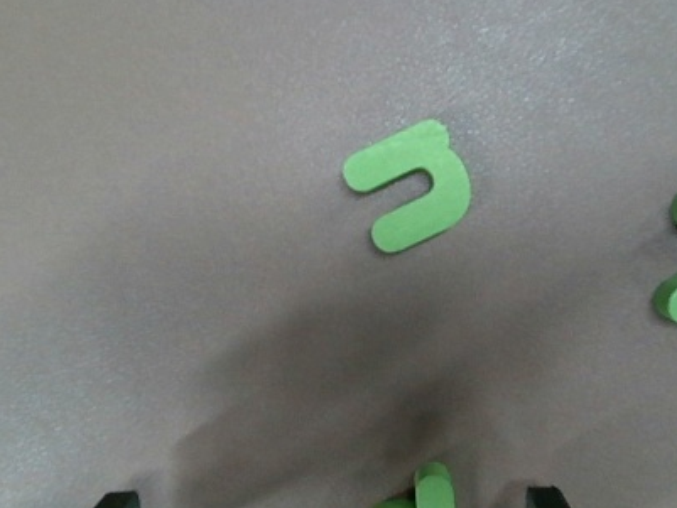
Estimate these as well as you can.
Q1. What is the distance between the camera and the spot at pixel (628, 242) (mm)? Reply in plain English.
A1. I'd say 141mm.

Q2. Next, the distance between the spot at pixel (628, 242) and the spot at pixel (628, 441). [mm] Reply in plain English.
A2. Approximately 46mm.

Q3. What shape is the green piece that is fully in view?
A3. Like a lowercase letter n

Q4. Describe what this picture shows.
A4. A green piece lies tilted on a plain greyish-brown surface, with other green pieces partly visible at the right and bottom edges, two small black tips at the bottom, and a soft shadow across the surface.

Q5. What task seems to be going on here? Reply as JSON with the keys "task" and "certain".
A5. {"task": "possibly picking up or arranging green letter-shaped pieces on a flat surface", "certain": false}

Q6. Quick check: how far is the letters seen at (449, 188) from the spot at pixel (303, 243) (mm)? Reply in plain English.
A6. 36mm

